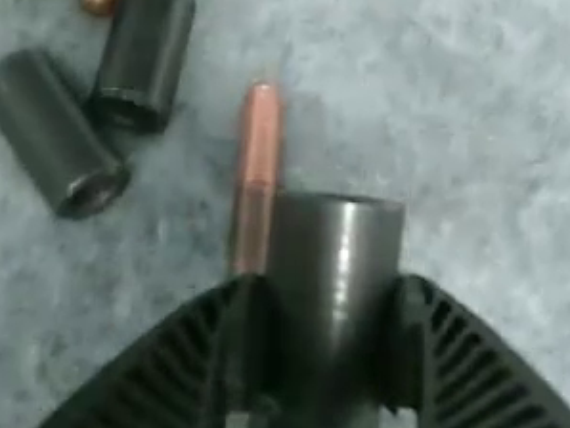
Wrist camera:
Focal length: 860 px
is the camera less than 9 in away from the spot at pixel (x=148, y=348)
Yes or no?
yes
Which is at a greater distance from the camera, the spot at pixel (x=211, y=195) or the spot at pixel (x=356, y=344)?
the spot at pixel (x=211, y=195)
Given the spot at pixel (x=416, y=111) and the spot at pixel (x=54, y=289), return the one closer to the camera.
the spot at pixel (x=54, y=289)
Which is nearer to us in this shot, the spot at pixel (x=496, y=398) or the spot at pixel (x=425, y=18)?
the spot at pixel (x=496, y=398)
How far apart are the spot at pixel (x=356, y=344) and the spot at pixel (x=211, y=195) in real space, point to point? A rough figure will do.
3 in
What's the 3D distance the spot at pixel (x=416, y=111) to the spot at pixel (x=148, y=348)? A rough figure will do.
5 in
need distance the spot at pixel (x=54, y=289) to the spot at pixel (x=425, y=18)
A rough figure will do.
5 in
